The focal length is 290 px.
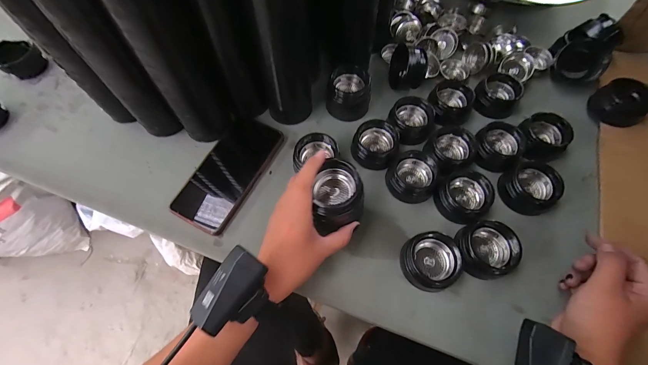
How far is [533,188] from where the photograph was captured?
37.2 cm

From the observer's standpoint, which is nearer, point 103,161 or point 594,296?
point 594,296

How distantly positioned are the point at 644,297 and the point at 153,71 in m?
0.520

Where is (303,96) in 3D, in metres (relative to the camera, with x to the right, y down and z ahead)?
(-0.029, -0.118, 0.397)

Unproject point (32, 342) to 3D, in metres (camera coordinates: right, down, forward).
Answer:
(-0.912, 0.501, 0.903)

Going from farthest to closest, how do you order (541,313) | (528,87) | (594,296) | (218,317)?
(528,87)
(541,313)
(594,296)
(218,317)

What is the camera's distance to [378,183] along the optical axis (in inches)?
15.27

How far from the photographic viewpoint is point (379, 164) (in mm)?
400

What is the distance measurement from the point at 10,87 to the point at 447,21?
2.322ft

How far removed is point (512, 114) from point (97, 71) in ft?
1.806

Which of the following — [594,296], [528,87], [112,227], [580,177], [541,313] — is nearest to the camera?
[594,296]

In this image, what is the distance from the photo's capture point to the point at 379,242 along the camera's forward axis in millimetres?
348

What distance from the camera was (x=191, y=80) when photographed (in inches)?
13.52

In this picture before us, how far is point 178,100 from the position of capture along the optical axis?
358mm

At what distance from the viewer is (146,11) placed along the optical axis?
0.873 feet

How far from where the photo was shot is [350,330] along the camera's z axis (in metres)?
0.936

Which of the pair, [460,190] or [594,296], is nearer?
[594,296]

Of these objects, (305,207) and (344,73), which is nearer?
(305,207)

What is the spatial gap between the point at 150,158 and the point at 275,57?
0.227 m

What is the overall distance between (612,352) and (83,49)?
57.5cm

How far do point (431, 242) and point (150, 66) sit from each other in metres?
0.363

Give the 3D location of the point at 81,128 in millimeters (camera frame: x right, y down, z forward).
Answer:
(-357, -79, 424)

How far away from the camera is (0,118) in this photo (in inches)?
16.72
